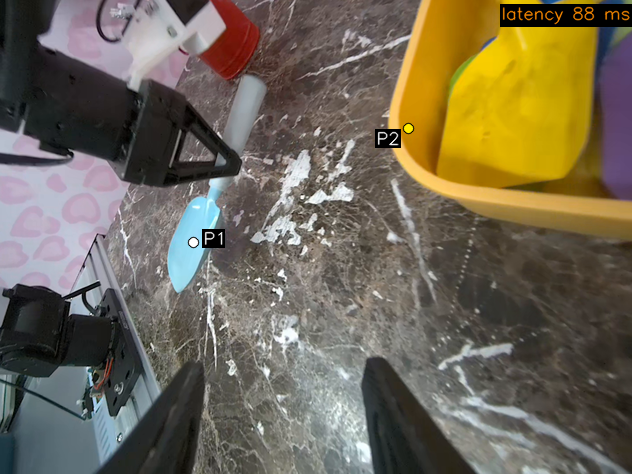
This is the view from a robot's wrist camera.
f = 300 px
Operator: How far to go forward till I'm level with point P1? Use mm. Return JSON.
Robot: {"result_mm": 197}
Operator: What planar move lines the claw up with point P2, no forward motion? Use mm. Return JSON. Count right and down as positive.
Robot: {"right_mm": 70, "down_mm": -53}
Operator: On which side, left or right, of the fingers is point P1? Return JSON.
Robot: {"result": "left"}
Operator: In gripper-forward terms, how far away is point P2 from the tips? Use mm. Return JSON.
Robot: {"result_mm": 101}
